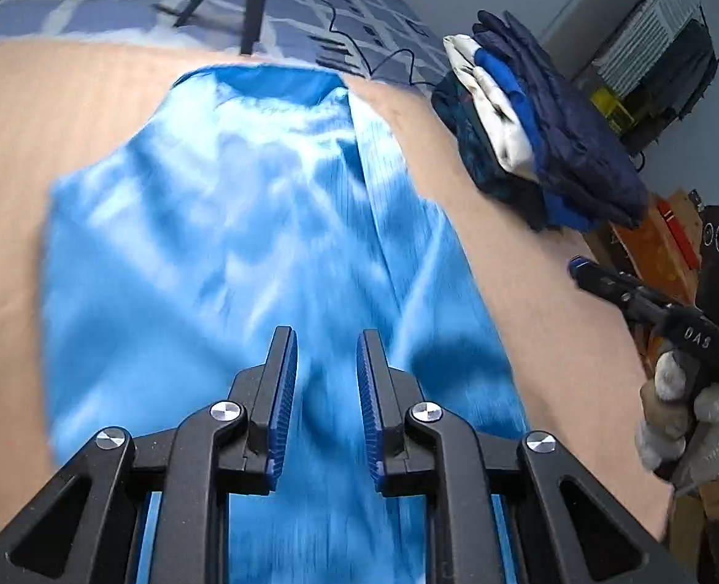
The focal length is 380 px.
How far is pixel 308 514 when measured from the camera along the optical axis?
18.6 cm

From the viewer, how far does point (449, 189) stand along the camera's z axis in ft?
1.42

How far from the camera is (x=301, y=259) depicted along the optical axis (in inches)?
10.31

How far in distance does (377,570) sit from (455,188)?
404mm

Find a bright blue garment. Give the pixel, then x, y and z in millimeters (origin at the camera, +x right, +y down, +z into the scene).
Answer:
[239,225], at (-82, -45, 247)

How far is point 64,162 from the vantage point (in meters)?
0.20

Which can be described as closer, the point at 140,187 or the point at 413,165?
the point at 140,187

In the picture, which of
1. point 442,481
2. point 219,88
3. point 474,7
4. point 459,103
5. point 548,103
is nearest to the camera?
point 442,481

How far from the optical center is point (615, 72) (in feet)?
5.14

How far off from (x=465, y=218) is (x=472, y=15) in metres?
1.74

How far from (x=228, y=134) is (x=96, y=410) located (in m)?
0.23

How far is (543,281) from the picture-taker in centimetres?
45.0

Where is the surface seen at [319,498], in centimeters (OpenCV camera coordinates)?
(-2.0, 11.8, 19.3)

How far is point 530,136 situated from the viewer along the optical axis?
42.1cm

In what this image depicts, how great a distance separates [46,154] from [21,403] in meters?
0.18

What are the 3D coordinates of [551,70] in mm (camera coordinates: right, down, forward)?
(282, -299, 418)

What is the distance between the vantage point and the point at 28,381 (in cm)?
14.4
